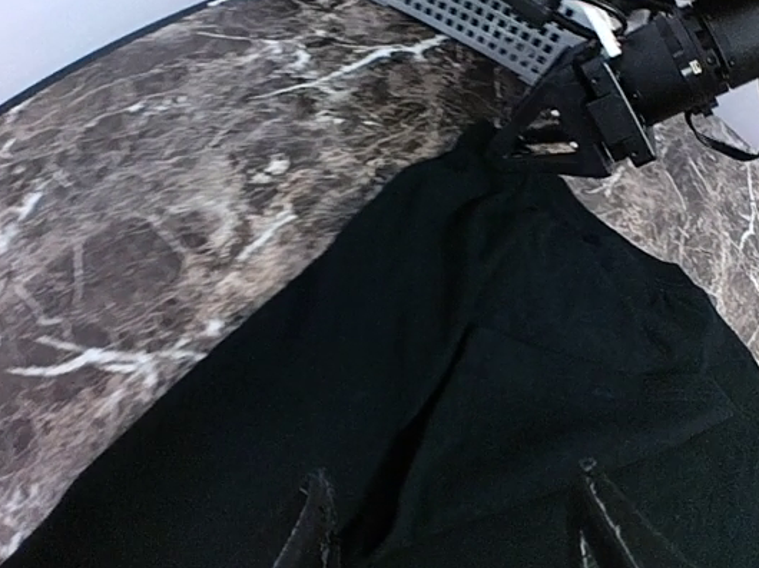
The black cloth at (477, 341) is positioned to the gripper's right.
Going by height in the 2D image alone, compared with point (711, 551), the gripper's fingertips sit higher.
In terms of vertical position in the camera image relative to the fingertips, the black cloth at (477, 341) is further up.
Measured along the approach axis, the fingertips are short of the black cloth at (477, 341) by 0.14 m.
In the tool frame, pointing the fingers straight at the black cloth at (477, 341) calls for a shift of 0.02 m to the right and 0.07 m down.
